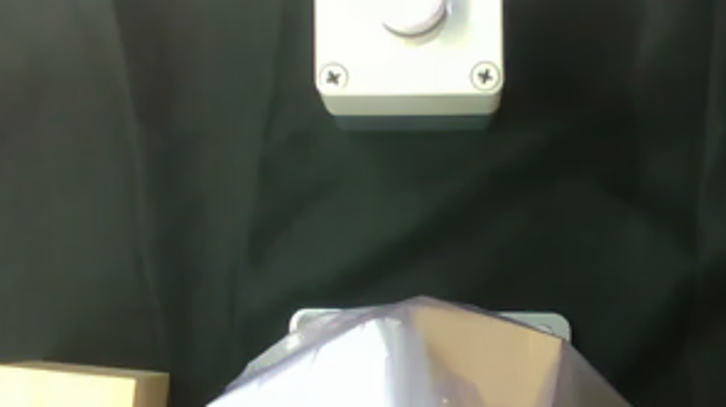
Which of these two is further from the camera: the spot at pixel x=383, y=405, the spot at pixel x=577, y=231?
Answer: The spot at pixel x=577, y=231.
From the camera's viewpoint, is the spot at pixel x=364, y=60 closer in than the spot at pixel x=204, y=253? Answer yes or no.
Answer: Yes.
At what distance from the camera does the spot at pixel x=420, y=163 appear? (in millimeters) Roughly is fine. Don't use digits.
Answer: Five hundred seven millimetres.
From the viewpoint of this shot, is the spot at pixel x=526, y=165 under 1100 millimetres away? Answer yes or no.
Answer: Yes.
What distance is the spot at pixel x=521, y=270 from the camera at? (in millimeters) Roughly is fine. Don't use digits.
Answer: Four hundred ninety-eight millimetres.
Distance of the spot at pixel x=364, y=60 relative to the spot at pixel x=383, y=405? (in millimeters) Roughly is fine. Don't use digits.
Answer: One hundred thirty-seven millimetres.
